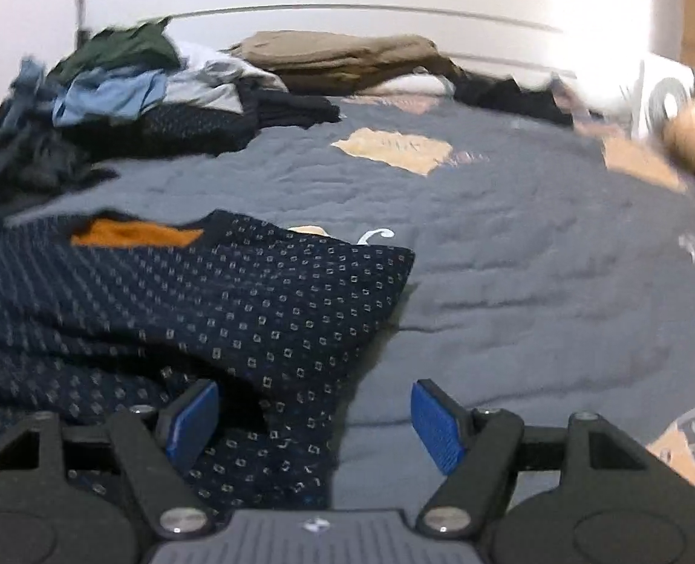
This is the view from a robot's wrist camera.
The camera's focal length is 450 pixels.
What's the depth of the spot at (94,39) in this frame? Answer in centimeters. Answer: 84
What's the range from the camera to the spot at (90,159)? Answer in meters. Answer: 0.65
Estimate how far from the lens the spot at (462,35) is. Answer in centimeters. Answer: 143
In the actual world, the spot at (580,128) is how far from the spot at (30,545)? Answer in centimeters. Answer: 136
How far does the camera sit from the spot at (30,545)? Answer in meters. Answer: 0.04
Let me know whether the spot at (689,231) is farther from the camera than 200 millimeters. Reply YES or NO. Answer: YES
